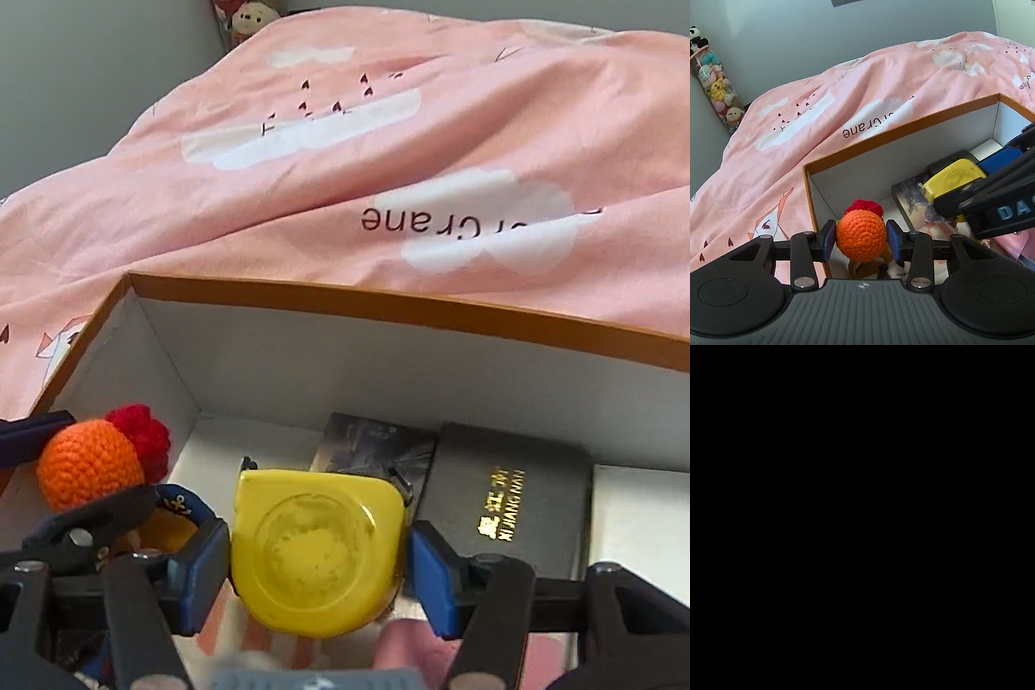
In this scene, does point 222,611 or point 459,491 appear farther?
point 459,491

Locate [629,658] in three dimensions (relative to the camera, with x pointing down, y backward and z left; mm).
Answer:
(38, -53, -36)

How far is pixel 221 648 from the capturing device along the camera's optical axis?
6.50 inches

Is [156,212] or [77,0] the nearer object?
[156,212]

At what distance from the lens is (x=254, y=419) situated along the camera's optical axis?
0.997 ft

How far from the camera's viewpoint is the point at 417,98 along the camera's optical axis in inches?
16.86

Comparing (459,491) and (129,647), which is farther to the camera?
(459,491)

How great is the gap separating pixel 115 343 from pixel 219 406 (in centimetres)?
8.2

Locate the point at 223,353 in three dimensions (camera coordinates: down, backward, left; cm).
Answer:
(0.4, -26.4, 6.0)

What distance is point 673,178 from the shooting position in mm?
330

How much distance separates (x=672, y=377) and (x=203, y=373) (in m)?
0.225

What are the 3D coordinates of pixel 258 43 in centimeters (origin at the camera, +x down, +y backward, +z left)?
(-48.0, -75.5, 13.0)

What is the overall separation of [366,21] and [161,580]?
0.905 metres

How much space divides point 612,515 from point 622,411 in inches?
1.88

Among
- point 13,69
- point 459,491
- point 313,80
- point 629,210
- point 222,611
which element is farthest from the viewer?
point 13,69

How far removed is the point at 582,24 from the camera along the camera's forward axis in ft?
4.597

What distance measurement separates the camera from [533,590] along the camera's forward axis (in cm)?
8.4

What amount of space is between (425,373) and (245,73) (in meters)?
0.639

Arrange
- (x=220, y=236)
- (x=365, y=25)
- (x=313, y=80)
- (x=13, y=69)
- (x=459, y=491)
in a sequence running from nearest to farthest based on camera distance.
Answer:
1. (x=459, y=491)
2. (x=220, y=236)
3. (x=313, y=80)
4. (x=365, y=25)
5. (x=13, y=69)

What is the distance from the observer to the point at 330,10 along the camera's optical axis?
2.723 ft

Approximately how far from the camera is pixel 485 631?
0.069 m

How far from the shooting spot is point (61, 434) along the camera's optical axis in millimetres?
177

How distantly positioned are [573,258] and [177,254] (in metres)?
0.269
